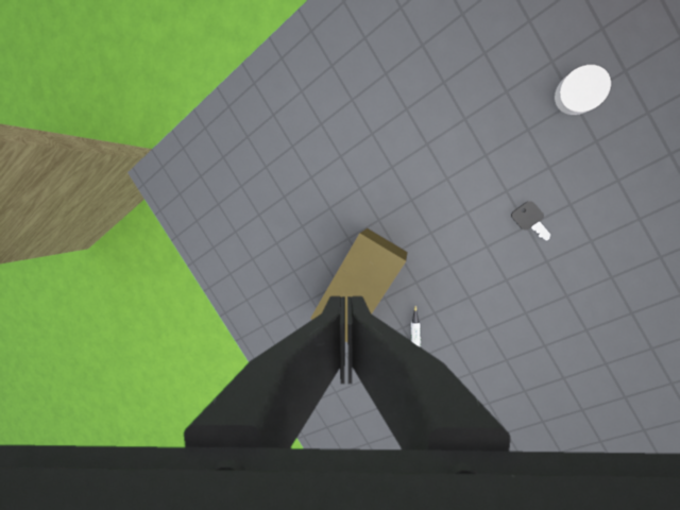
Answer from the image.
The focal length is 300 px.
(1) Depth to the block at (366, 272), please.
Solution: That's 28.4 cm.
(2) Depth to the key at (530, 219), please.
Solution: That's 27.8 cm.
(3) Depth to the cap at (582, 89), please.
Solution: That's 24.2 cm.
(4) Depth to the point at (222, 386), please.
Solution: That's 165.8 cm.
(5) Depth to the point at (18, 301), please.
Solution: That's 194.3 cm.
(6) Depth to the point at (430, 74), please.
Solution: That's 27.7 cm.
